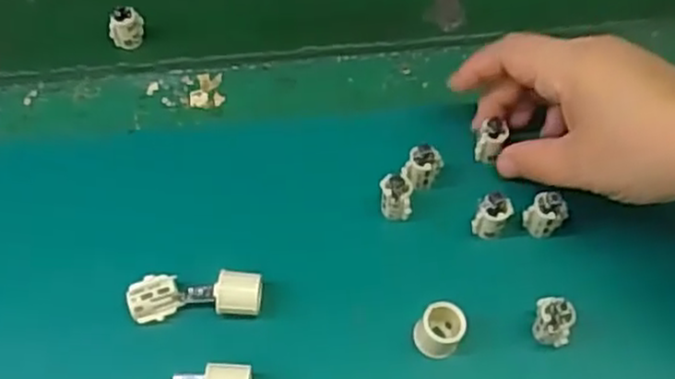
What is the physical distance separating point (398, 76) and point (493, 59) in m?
0.084

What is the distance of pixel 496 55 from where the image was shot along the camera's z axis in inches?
13.60

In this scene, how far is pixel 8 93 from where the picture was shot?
417 millimetres

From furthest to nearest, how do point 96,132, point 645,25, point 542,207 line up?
1. point 645,25
2. point 96,132
3. point 542,207

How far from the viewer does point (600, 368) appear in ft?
1.324

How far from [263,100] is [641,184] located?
20.6 cm

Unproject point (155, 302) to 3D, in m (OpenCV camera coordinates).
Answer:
(-0.082, 0.050, 0.331)

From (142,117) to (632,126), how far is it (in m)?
0.253

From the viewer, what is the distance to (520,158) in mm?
354

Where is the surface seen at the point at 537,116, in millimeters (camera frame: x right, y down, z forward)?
(105, -38, 382)

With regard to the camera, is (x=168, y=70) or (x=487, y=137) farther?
(x=168, y=70)

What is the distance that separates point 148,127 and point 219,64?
0.195 ft

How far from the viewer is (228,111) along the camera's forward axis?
411mm

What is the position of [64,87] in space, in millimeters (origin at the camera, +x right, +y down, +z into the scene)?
(-156, -59, 420)

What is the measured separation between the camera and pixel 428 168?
1.182 ft

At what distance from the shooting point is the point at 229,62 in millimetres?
432

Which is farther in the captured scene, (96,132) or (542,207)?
(96,132)

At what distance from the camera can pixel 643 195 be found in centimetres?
31.4

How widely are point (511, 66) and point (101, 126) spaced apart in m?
0.221

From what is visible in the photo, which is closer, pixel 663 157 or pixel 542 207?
pixel 663 157

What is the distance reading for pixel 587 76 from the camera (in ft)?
1.025

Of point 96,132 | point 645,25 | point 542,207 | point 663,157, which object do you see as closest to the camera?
point 663,157

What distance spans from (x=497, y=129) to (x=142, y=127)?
191 mm
